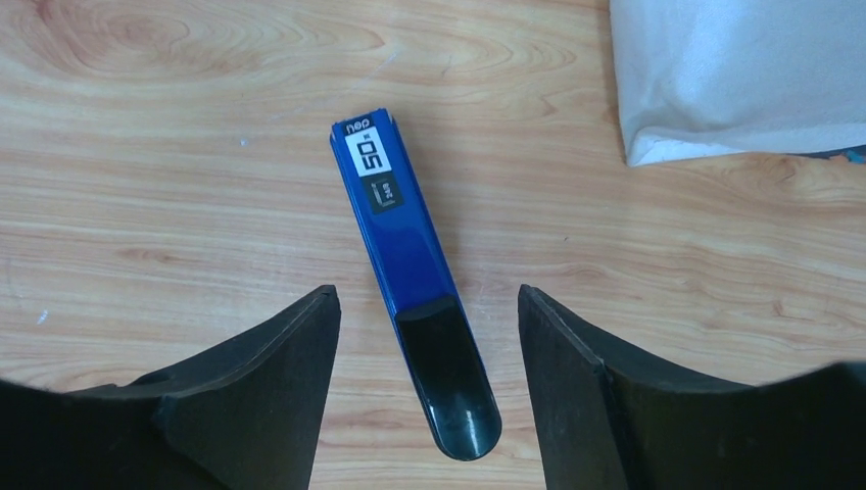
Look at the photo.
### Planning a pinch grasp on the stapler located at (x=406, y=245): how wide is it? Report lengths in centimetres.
The stapler located at (x=406, y=245): about 2.8 cm.

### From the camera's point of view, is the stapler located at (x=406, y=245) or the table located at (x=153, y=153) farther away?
the table

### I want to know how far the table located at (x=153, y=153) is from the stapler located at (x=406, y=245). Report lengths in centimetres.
That's roughly 13.0 cm.

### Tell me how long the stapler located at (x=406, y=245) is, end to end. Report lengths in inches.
That's around 5.6 in.

